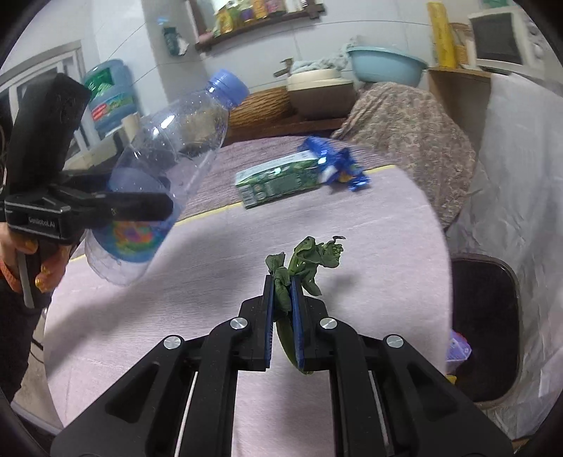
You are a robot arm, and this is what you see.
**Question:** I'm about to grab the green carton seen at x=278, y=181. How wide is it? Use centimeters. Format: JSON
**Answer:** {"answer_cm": 5.5}

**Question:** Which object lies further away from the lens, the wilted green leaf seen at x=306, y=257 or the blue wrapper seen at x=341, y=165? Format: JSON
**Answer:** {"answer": "blue wrapper"}

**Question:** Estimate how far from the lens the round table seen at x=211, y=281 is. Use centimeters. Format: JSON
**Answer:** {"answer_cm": 22.5}

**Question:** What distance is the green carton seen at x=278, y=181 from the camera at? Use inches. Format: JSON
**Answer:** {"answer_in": 11.7}

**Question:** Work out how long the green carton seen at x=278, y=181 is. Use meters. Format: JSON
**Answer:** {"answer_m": 0.116}

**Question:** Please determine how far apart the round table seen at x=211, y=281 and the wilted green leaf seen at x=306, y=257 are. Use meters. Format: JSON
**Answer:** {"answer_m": 0.139}

